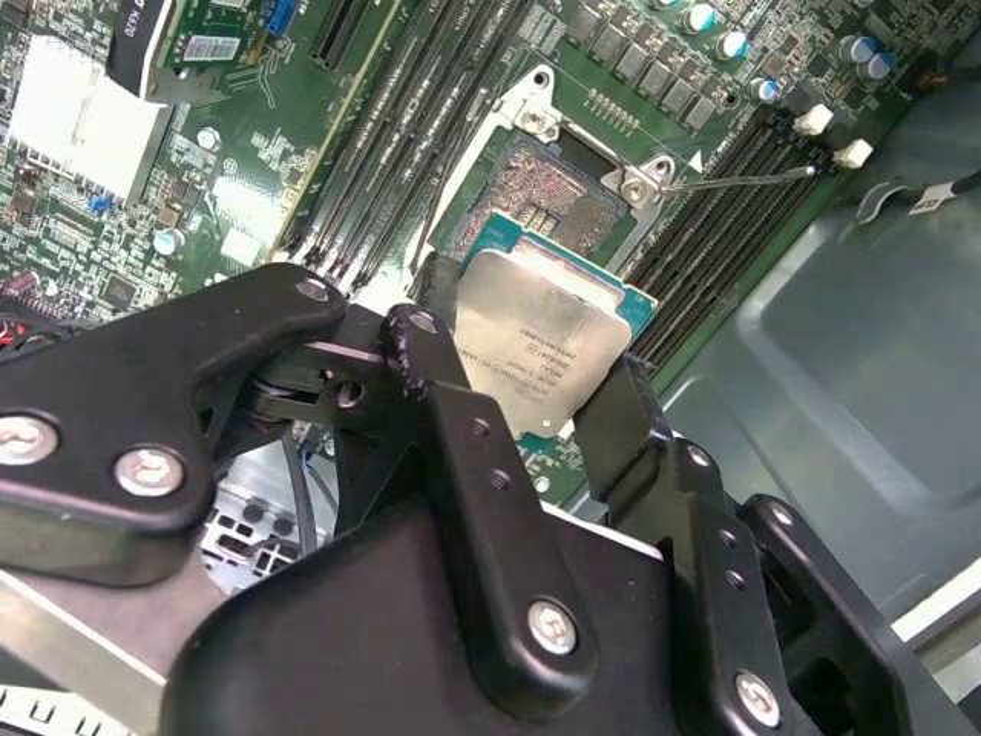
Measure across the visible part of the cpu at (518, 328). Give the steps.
Physical span ≈ 4.1 cm
Edges: (458, 292), (603, 378)
Apparent span = √((603 − 458)² + (378 − 292)²) = 169 px
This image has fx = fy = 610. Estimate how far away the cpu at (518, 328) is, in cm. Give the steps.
Distance from the camera = focal length × physical span ÷ apparent span = 610 × 4.1 ÷ 169 = 14.8 cm
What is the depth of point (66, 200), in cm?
23.6
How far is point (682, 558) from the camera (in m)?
0.089
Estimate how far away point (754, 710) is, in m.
0.064
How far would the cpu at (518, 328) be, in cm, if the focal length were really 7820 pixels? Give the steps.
Distance from the camera = focal length × physical span ÷ apparent span = 7820 × 4.1 ÷ 169 = 189.7 cm
